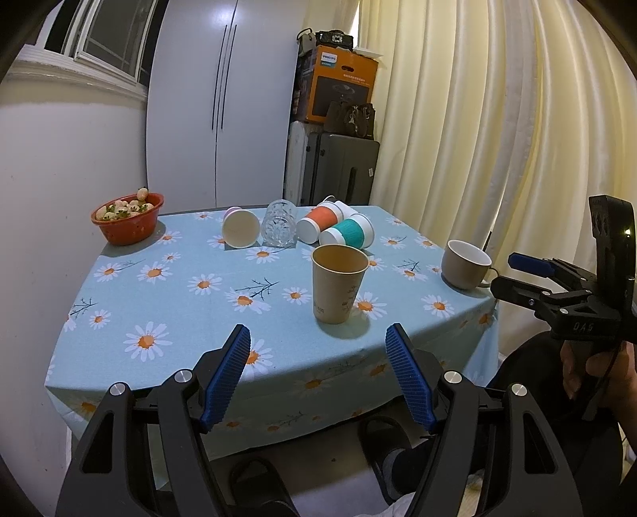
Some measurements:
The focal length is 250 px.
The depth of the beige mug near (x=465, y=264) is 0.389 metres.
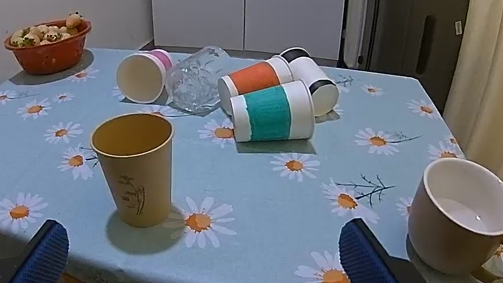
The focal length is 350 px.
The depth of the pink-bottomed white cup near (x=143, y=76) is 0.501 metres.
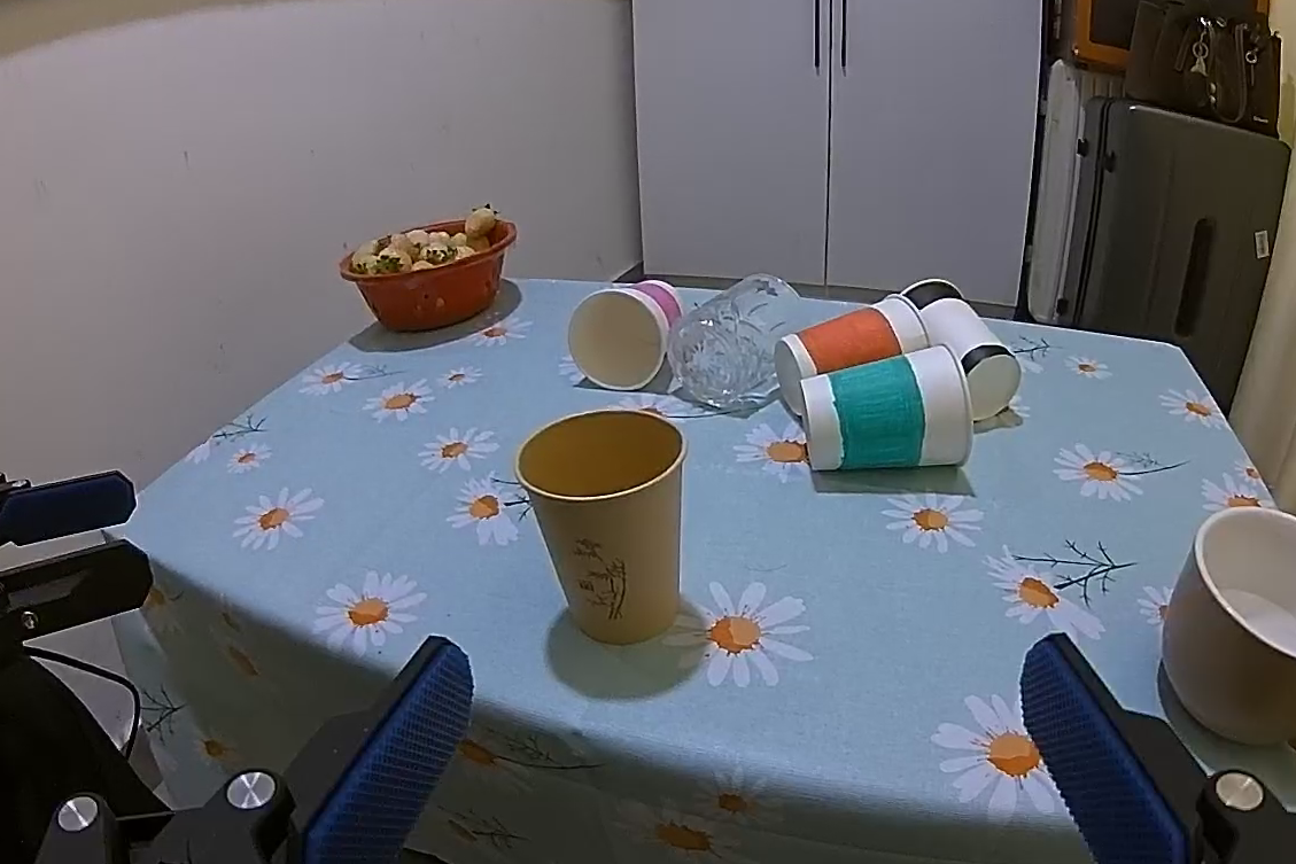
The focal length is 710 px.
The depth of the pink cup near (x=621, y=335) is 0.495 metres.
